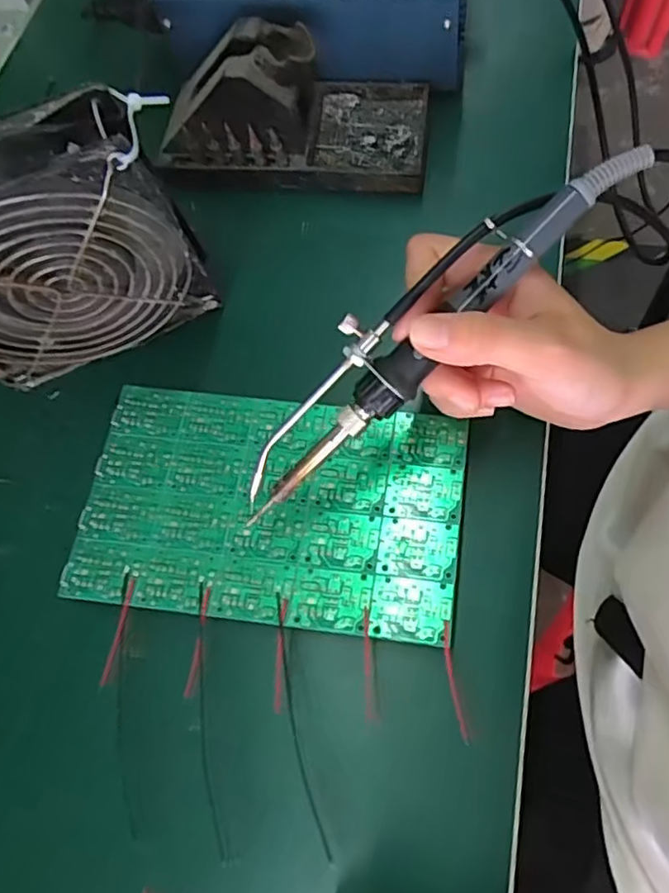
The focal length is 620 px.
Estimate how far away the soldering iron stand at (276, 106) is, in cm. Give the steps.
Edge pixels: (176, 96), (427, 119)
True span parallel to the image plane ≈ 14.7 cm
Span in the image = sqrt((427 - 176)^2 + (119 - 96)^2) = 252 px
Depth = focal length * true span / span in the image = 620 * 14.7 / 252 = 36.2 cm
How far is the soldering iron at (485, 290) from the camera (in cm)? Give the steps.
Edge pixels: (261, 453), (650, 147)
True span parallel to the image plane ≈ 19.4 cm
Span in the image = sqrt((650 - 261)^2 + (453 - 147)^2) = 495 px
Depth = focal length * true span / span in the image = 620 * 19.4 / 495 = 24.3 cm
